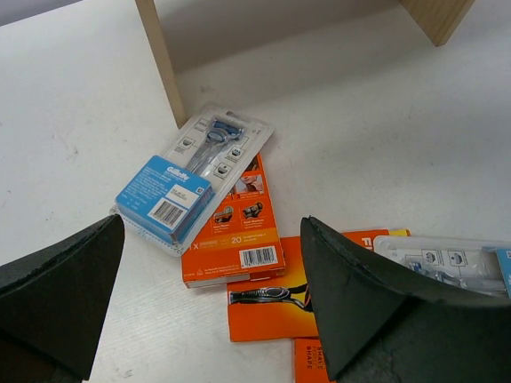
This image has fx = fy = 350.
Question: Nearer to the end effector: the orange box located at (x=237, y=248) or the orange pack located at (x=310, y=373)?
Answer: The orange box

